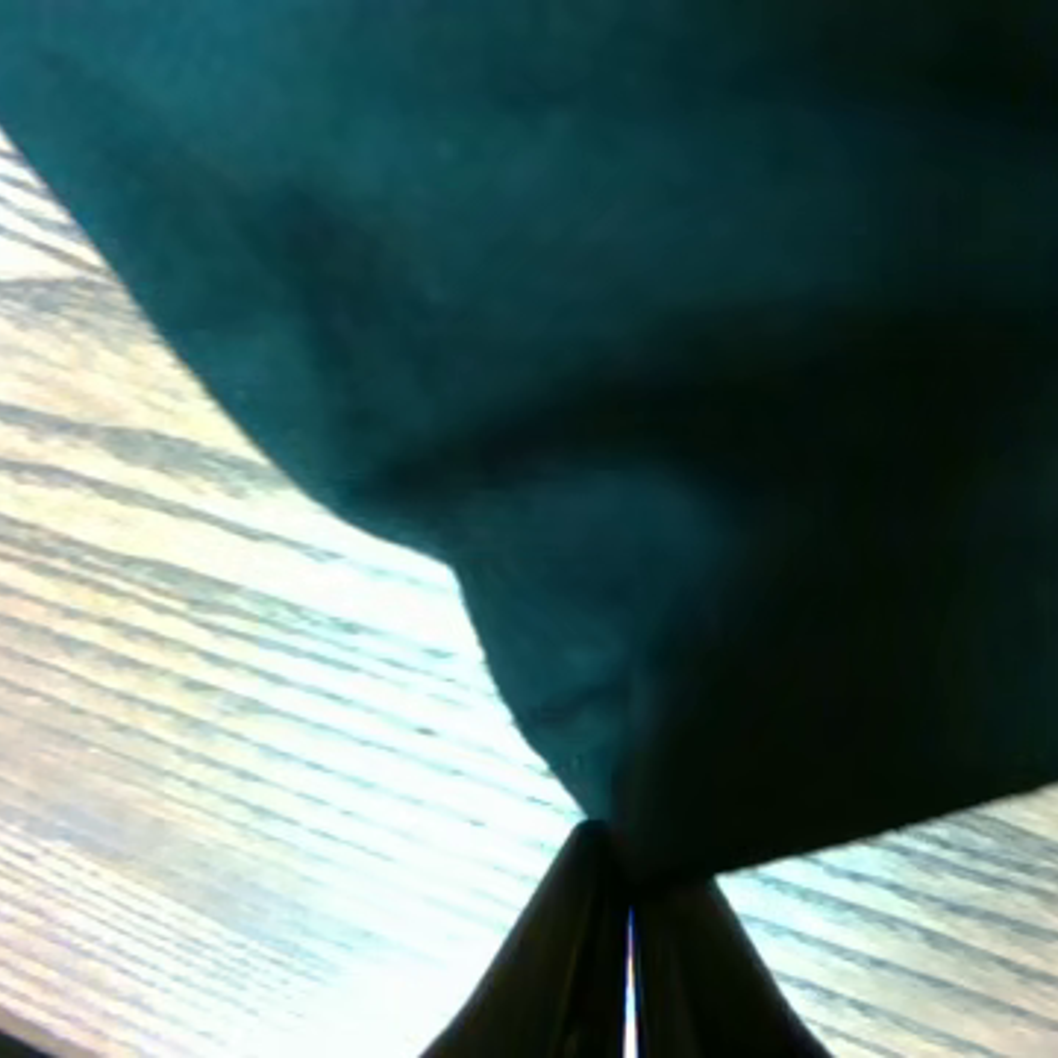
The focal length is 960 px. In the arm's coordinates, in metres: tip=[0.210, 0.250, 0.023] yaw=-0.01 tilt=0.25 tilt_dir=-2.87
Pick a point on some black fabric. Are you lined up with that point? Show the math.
Black fabric: at (938, 362)
Spot straight below the gripper: (677, 711)
Error right in the image ≈ 0.025 m
Error up in the image ≈ 0.045 m
Image right, in the arm's axes = (cos(yaw), sin(yaw)) = (cos(-0.01), sin(-0.01)) = (1.000, -0.010)
Image up, in the arm's axes = (-sin(yaw), cos(yaw)) = (0.010, 1.000)
Move = error right × image right + error up × image up = 0.025 × (1.000, -0.010) + 0.045 × (0.010, 1.000) = (0.025, 0.045) m
Goal = tip + move = (0.210, 0.250) + (0.025, 0.045) = (0.235, 0.295) m
Distance to move = √(0.025² + 0.045²) = 0.051 m
Lined up (within 0.02 m)? 0.051 ≥ 0.02, so no
